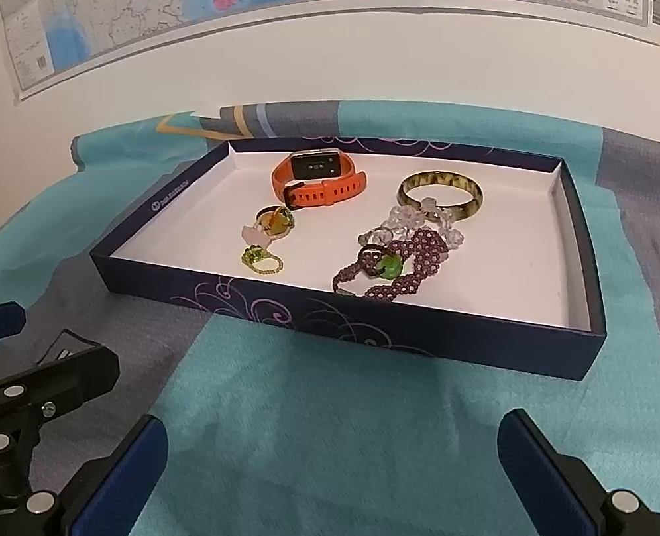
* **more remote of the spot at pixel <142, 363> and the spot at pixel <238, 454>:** the spot at pixel <142, 363>
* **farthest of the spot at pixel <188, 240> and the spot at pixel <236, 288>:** the spot at pixel <188, 240>
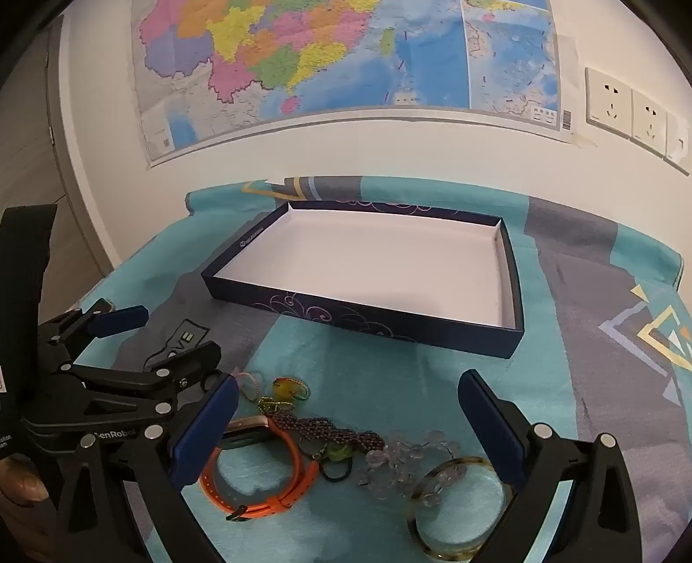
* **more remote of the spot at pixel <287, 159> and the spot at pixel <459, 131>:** the spot at pixel <287, 159>
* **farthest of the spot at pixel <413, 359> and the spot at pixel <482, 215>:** the spot at pixel <482, 215>
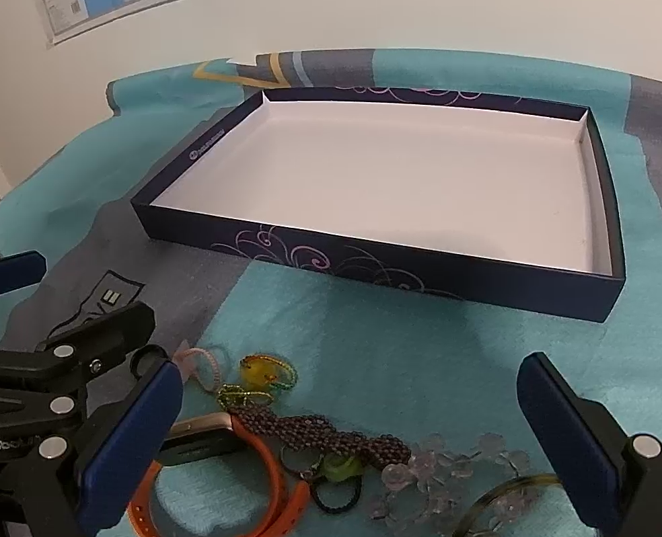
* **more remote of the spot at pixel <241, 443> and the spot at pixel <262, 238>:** the spot at pixel <262, 238>
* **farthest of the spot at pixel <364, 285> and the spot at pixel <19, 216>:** the spot at pixel <19, 216>
